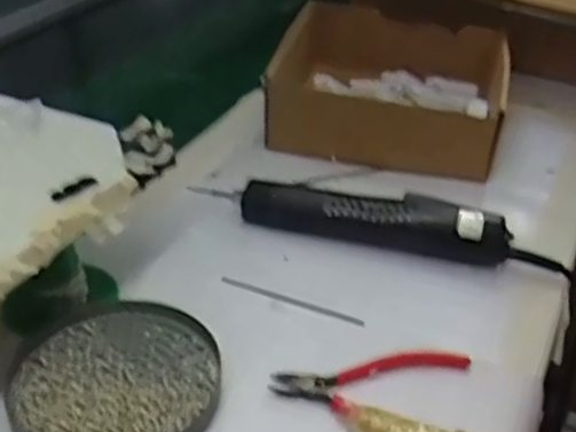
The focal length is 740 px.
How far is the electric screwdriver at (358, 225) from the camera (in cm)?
55.1
